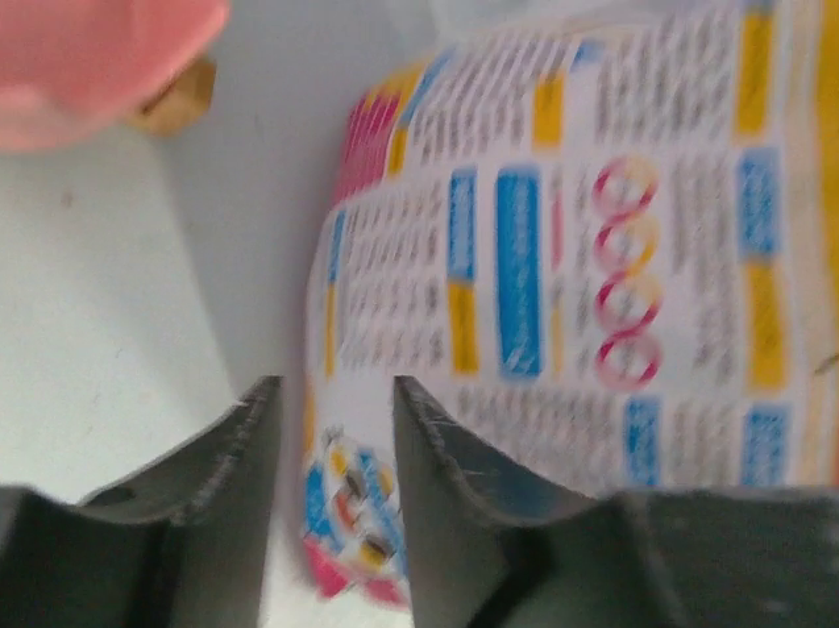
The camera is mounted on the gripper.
**Which direction and how far sideways to align the fingertips with the pink bowl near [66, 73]?**
Relative to the jaws, the side-to-side position of the pink bowl is 9.7cm to the left.

**Report the distance the pink bowl lies ahead of the fingertips along the gripper's heading.**
The gripper's remaining advance to be level with the pink bowl is 11.5cm.

